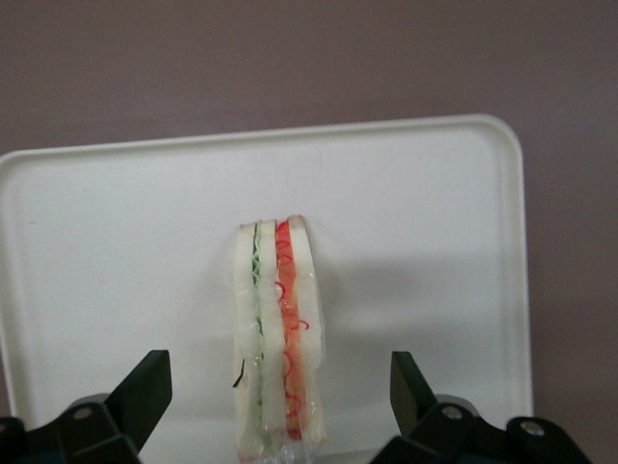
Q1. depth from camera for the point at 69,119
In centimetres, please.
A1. 26.1 cm

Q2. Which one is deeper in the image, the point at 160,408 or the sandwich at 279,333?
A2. the sandwich at 279,333

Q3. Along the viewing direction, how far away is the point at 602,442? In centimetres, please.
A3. 30.5 cm

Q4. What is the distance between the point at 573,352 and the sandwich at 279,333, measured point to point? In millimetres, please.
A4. 246 mm

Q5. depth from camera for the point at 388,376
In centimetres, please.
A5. 28.8 cm

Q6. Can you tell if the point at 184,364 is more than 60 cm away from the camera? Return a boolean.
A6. false

